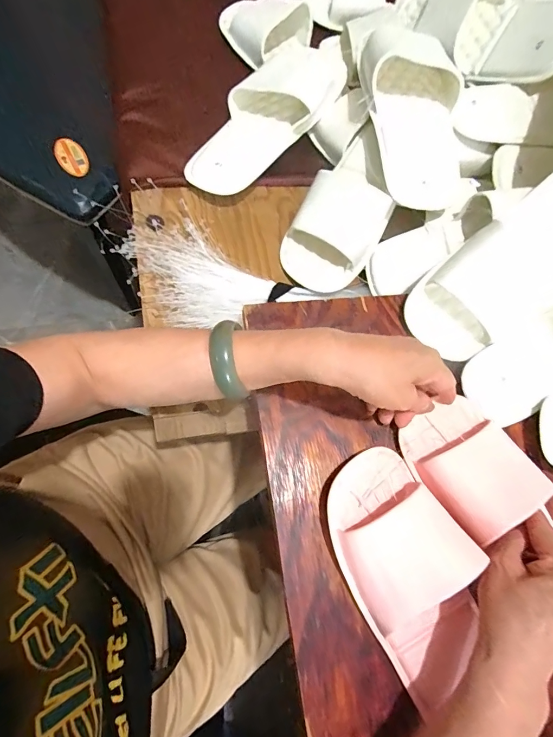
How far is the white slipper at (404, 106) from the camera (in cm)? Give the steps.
Edges: (409, 29), (405, 207)
True span across the view ≈ 20.5 cm
Apparent span = √((409 − 405)² + (207 − 29)²) = 178 px
Focal length ≈ 380 px
Depth = focal length × true span / apparent span = 380 × 20.5 / 178 = 43.8 cm
